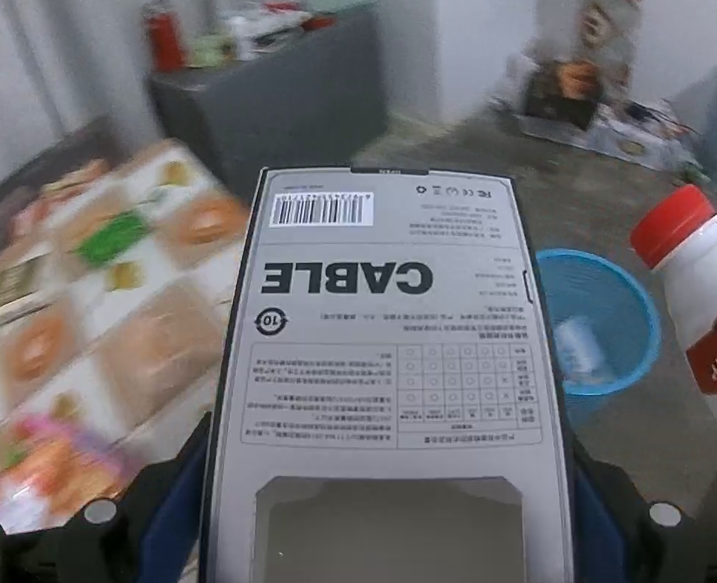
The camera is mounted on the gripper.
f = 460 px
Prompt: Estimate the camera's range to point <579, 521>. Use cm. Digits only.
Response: 7.5

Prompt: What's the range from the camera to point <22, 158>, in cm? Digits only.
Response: 81.5

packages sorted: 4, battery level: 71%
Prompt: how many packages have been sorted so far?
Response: 4 packages

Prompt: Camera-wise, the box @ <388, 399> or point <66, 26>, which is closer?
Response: box @ <388, 399>

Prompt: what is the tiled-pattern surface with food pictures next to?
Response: it's next to the cable package, on its left.

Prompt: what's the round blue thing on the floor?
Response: it looks like a blue plastic bin or basket.

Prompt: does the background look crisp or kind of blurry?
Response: kind of blurry

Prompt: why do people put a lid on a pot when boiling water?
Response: it keeps the heat in so the water boils faster.

